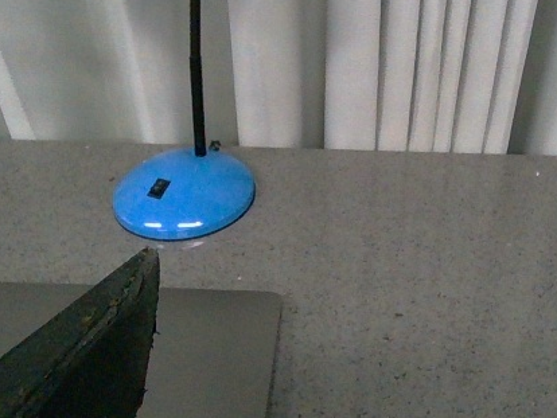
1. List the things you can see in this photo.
There is a shiny blue dome-shaped base with a black pole, a flat dark grey item with a rounded corner, a speckled grey surface, pale curtain-like folds, and part of a black gripper.
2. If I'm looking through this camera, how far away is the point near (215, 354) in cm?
37.3 cm.
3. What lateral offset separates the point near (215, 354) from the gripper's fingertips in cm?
8.8 cm to the left.
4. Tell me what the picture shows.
A glossy blue domed base with a thin black pole stands on a speckled grey surface in front of pale vertical folds, with a flat dark grey item and a dark gripper part in the lower left.
